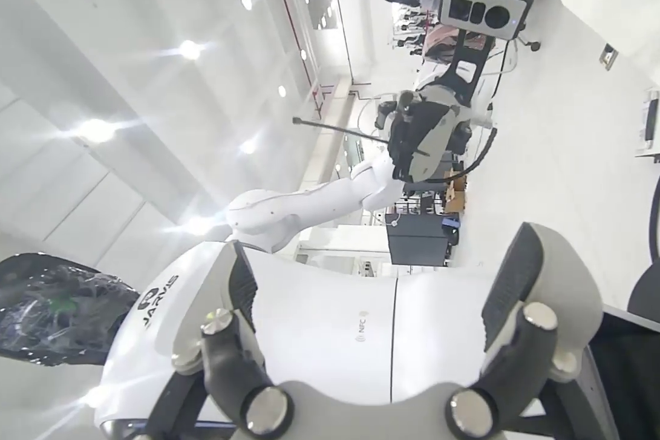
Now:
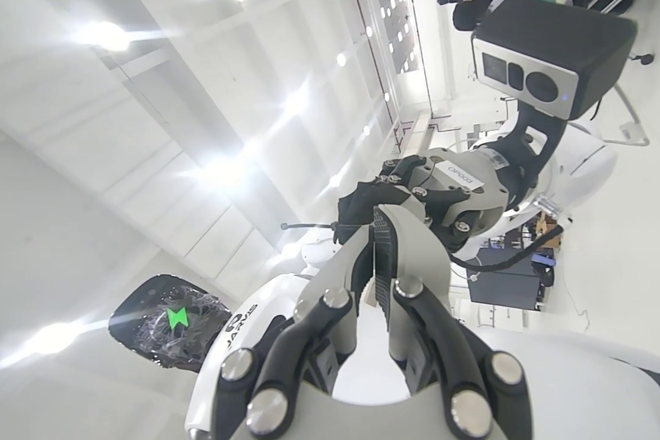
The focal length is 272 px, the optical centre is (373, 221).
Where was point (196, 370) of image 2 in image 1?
[98, 360]
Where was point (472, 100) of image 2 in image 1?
[391, 69]
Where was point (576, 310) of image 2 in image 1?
[475, 262]
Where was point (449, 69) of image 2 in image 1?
[368, 33]
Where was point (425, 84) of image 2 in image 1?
[344, 45]
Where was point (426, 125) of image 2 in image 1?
[346, 91]
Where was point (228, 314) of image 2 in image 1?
[134, 293]
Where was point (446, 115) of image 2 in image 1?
[367, 83]
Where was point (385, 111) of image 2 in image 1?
[302, 70]
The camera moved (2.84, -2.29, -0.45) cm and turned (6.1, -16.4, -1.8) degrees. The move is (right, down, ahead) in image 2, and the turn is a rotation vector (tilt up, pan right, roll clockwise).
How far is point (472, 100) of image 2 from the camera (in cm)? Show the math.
Match in image 1: (391, 69)
Lens distortion: small
Corrected for the turn = (391, 69) rotated by (-6.1, 16.4, 1.8) degrees = (474, 99)
Disparity in x = 474 − 472 = 2 px, too small to triangulate
Estimated depth ≈ 618.8 cm
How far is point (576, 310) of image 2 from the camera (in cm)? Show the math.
Match in image 1: (475, 262)
Lens distortion: small
Corrected for the turn = (475, 262) rotated by (-6.1, 16.4, 1.8) degrees = (580, 308)
Disparity in x = 580 − 576 = 4 px, too small to triangulate
Estimated depth ≈ 321.6 cm
